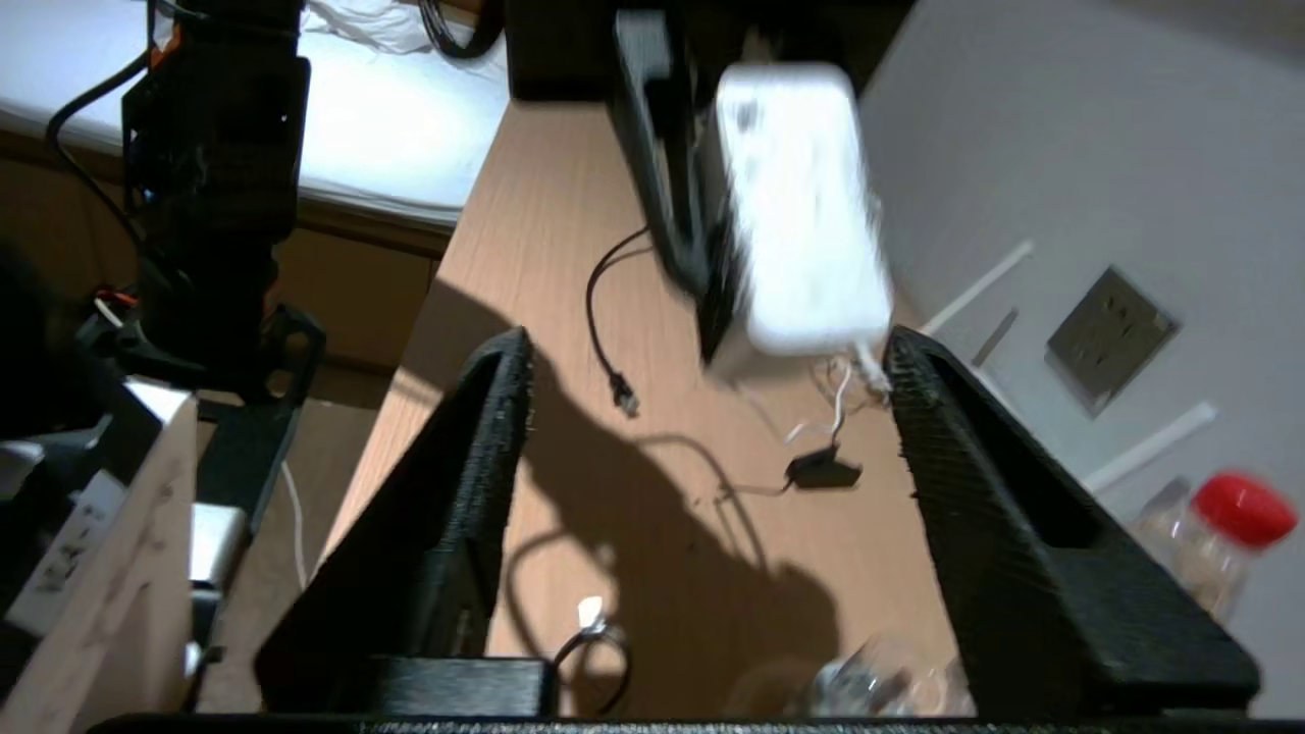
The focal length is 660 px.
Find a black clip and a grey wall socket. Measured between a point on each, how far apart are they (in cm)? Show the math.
Black clip: at (824, 470), depth ≈ 55.5 cm
Grey wall socket: at (1112, 337), depth ≈ 60.3 cm
Difference across the image ≈ 30.4 cm
Depth difference = 60.3 - 55.5 = 4.8 cm
Distance = √(difference across the image² + depth difference²) = √(30.4² + 4.8²) = 30.8 cm
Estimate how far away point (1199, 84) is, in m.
0.58
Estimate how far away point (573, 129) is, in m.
1.08
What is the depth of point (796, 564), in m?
0.47
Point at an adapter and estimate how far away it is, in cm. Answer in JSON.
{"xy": [806, 215], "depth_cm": 12.5}
